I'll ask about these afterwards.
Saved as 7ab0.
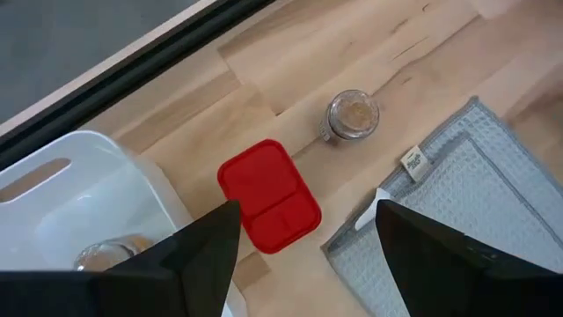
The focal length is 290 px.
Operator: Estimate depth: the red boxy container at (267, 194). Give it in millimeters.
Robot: 180 mm.
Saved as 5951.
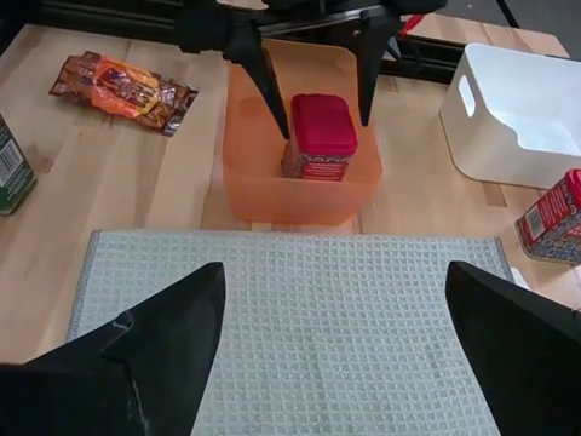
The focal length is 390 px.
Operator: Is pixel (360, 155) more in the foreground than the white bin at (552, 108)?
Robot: Yes.
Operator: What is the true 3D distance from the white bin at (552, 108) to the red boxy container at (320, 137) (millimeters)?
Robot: 374 mm.
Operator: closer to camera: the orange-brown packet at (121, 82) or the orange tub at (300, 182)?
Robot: The orange tub.
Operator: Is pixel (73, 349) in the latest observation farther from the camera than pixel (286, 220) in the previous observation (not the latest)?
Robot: No.
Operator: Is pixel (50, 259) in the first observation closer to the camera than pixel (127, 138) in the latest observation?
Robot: Yes.
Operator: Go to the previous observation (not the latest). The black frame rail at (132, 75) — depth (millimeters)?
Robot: 251 mm.
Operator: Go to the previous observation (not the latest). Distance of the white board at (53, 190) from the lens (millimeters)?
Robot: 221 mm.
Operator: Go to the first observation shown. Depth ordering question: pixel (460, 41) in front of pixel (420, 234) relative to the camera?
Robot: No.
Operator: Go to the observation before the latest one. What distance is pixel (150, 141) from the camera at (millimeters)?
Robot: 263 mm.
